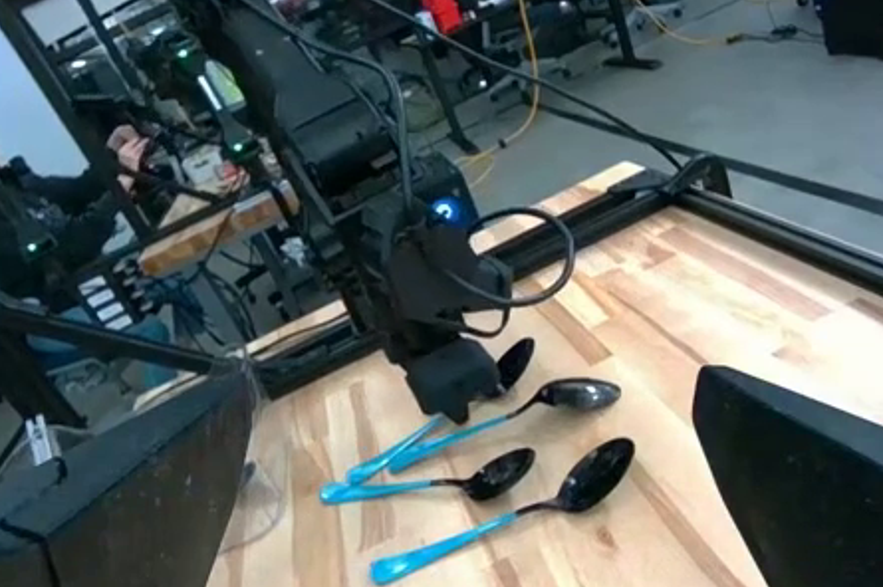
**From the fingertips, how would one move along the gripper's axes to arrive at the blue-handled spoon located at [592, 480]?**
4.0 inches to the right, 8.2 inches down and 10.5 inches forward to reach the blue-handled spoon located at [592, 480].

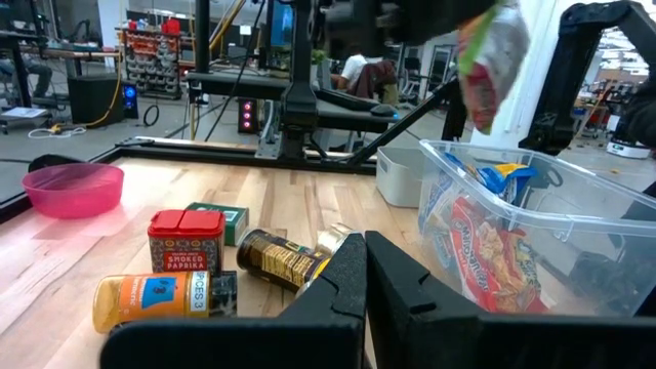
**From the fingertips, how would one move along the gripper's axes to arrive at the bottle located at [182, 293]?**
5.3 inches to the left, 4.9 inches down and 5.3 inches forward to reach the bottle located at [182, 293].

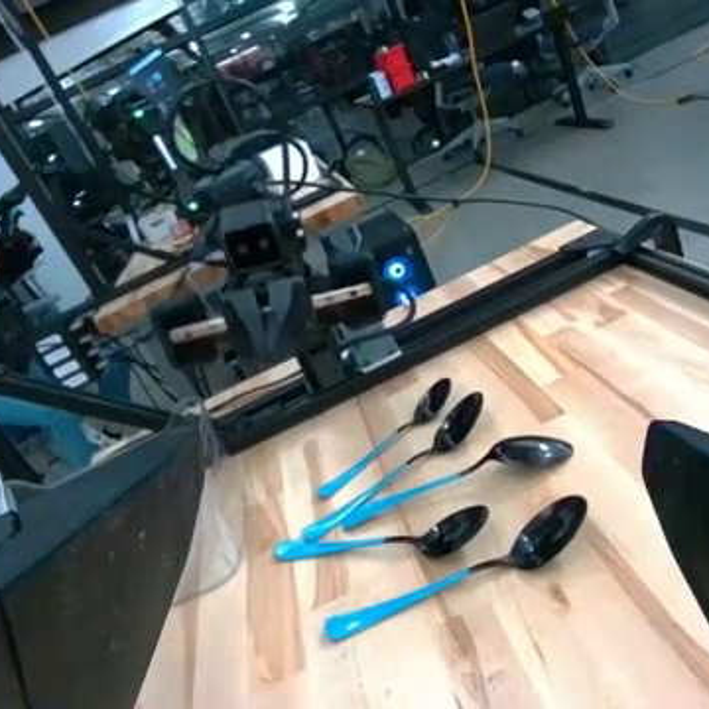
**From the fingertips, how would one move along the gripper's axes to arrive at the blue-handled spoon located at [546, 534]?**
4.1 inches to the right, 8.2 inches down and 10.5 inches forward to reach the blue-handled spoon located at [546, 534].

